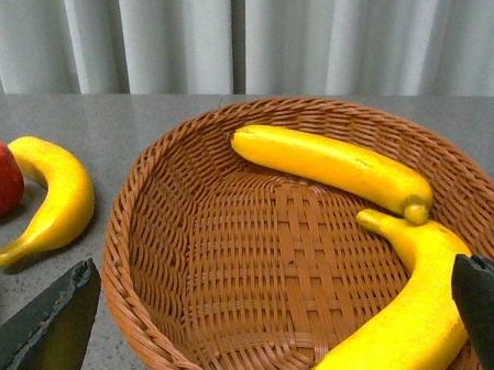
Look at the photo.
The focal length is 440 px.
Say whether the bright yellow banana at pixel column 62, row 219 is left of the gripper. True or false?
true
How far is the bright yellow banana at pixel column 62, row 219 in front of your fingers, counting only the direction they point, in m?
0.199 m
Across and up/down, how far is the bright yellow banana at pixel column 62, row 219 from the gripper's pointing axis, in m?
left: 0.137 m and down: 0.134 m
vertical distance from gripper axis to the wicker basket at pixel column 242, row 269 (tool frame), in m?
down: 0.149 m
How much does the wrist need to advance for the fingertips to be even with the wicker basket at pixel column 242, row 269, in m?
0.160 m
